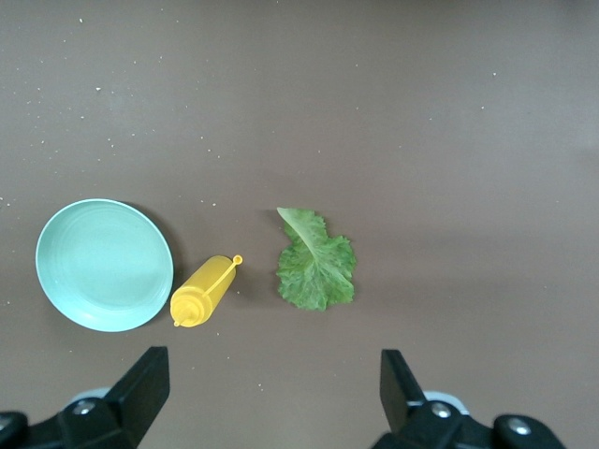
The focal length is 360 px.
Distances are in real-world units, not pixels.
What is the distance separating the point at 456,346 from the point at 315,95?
43.2 cm

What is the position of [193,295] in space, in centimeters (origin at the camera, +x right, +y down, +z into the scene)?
(-11.8, 7.5, 39.4)

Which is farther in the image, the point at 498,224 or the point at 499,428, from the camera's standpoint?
the point at 498,224

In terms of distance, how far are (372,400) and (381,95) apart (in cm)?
46.7

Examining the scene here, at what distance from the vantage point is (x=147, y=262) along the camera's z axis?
534 mm

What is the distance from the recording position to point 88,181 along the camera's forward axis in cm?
51.9

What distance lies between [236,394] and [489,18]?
659mm

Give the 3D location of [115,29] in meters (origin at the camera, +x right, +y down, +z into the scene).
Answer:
(-0.251, -0.265, 0.482)

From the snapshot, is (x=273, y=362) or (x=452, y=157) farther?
(x=273, y=362)

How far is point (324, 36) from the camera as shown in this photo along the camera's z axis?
0.482 meters

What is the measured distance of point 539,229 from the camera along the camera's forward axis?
52.6cm

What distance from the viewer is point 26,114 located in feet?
1.649

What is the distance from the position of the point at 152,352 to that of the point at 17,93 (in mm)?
541

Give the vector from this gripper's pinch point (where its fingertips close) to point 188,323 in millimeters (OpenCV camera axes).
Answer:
(-114, 47, 234)

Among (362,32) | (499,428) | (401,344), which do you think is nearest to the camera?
(499,428)

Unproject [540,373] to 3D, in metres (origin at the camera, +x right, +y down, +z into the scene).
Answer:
(0.377, 0.233, 0.567)

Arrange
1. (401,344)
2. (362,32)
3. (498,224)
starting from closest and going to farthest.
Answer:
(362,32) → (498,224) → (401,344)

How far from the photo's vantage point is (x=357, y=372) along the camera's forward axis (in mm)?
569

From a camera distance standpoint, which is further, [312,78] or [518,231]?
[518,231]

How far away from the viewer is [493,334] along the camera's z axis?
21.87 inches

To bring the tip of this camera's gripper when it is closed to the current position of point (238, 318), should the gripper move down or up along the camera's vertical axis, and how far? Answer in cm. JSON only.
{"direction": "down", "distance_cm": 8.2}

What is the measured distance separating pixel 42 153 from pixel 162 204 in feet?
0.601

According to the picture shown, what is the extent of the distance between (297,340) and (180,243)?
231 mm

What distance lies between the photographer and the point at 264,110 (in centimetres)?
49.9

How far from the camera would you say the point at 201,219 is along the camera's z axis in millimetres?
527

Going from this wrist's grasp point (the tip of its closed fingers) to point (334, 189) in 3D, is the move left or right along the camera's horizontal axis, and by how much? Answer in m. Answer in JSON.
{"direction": "right", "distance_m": 0.057}

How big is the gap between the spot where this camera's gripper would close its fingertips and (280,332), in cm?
40.8
